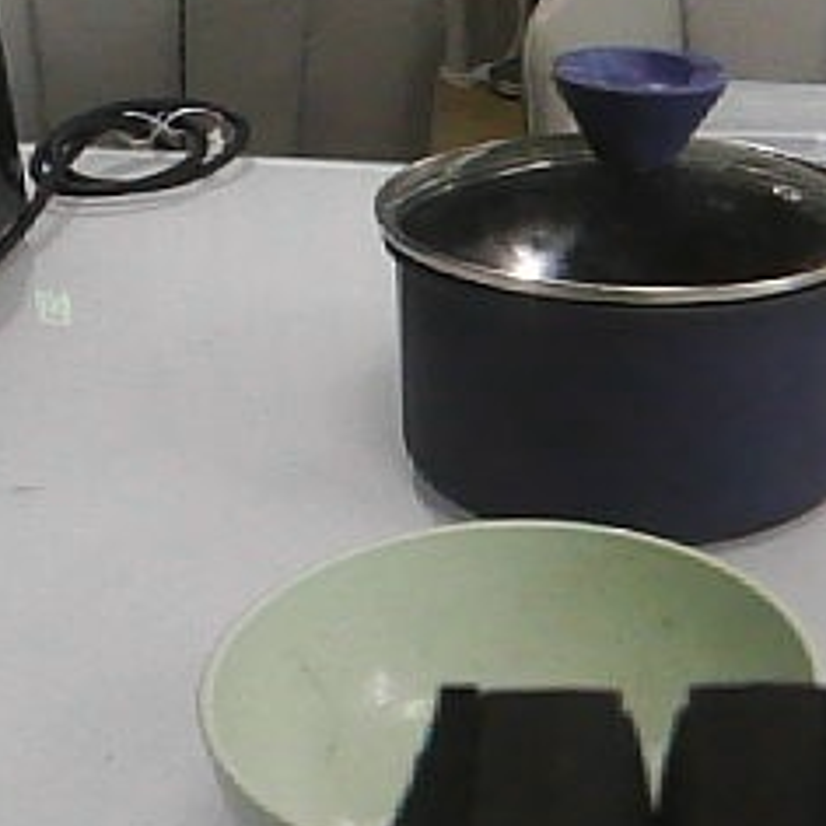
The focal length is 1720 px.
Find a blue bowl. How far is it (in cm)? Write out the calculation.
Pixel: (638, 103)
Endpoints: (568, 108), (712, 108)
Size in pixels = 712 - 568 = 144 px
True size ~ 4.6 cm
Distance from the camera = focal length * true size / size in pixels = 1720 * 4.6 / 144 = 54.9 cm
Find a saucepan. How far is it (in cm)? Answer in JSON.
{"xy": [628, 330], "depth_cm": 50.9}
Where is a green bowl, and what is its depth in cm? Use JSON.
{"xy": [320, 687], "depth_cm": 42.5}
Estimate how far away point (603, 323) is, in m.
0.509
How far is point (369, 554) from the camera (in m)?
0.432
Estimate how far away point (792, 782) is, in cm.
10.5
